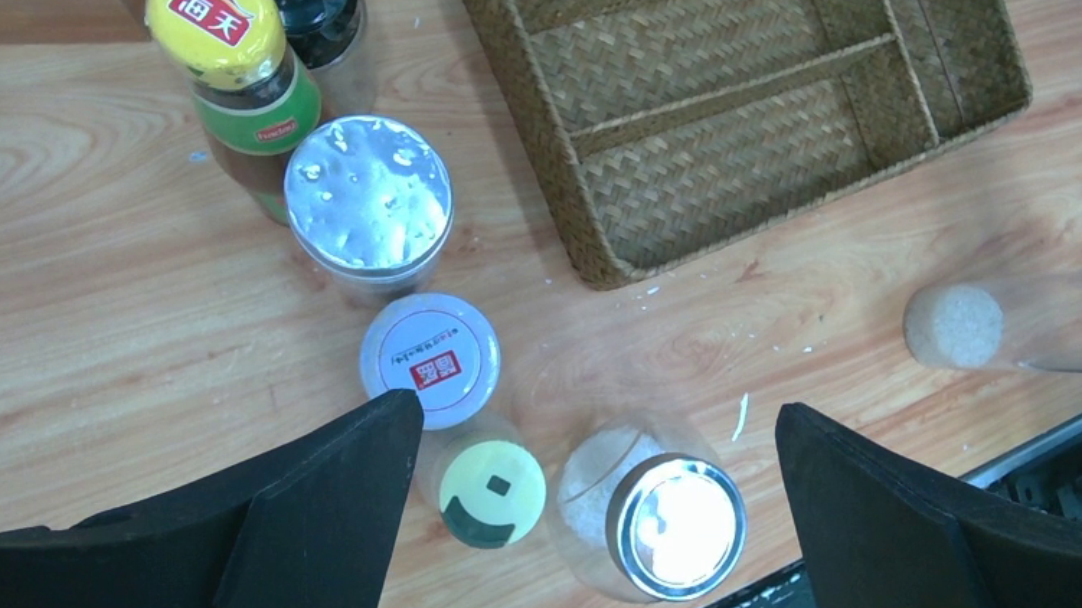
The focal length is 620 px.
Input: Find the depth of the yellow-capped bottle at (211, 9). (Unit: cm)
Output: 16.8 centimetres, roughly.
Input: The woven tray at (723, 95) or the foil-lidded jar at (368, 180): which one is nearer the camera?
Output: Looks like the foil-lidded jar.
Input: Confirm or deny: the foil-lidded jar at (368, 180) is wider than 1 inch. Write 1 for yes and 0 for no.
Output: 1
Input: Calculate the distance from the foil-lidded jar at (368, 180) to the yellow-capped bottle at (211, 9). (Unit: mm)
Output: About 66 millimetres apart.
